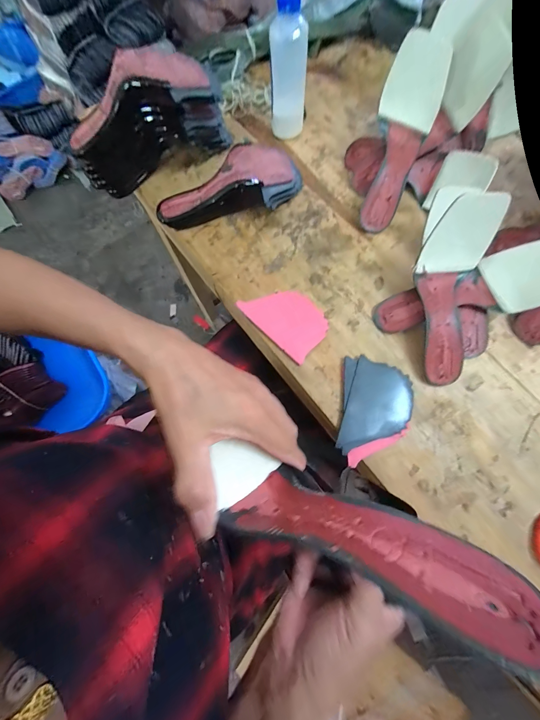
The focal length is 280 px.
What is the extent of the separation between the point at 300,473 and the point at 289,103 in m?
0.60

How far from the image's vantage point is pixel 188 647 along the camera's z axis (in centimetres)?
17.9

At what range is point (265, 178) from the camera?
1.441ft

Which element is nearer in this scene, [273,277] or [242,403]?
[242,403]

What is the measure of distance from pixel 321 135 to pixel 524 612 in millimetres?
678

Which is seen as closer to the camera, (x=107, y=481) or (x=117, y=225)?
(x=107, y=481)

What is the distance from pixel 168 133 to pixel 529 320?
0.63 meters

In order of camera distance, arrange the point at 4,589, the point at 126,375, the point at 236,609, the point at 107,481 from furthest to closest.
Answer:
the point at 126,375 → the point at 236,609 → the point at 107,481 → the point at 4,589

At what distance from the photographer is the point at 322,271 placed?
446 mm

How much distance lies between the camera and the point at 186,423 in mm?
182

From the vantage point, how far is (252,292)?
0.43 metres

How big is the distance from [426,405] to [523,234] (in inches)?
11.07

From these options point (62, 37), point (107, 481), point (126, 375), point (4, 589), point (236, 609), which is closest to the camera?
point (4, 589)

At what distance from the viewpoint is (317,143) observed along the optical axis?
52.5cm

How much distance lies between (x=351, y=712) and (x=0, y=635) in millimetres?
601

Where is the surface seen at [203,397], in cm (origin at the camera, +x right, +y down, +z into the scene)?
(-4.5, 2.6, 19.0)

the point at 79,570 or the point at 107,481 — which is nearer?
the point at 79,570

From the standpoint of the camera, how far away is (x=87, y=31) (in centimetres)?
114.5

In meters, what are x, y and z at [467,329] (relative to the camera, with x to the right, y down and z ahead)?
(0.284, -0.044, 0.400)

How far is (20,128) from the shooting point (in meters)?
1.25

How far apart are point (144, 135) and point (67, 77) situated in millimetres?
1358

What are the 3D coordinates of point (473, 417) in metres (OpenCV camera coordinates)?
(0.275, 0.077, 0.375)

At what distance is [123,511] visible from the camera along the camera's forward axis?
18.3 centimetres
